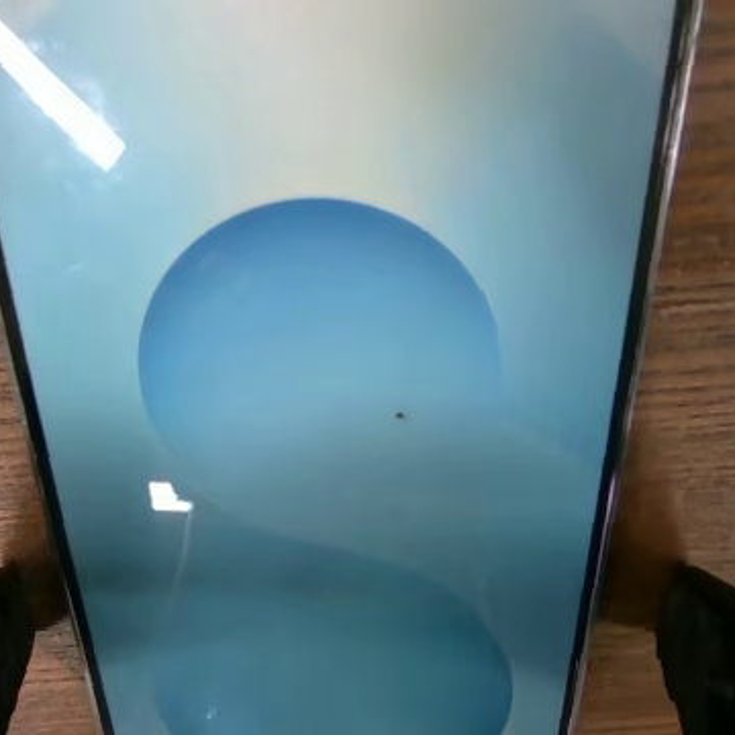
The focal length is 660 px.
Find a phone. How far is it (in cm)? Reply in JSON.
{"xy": [321, 194], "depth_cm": 7.4}
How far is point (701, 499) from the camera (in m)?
0.092
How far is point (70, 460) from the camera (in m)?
0.087
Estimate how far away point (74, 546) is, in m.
0.093
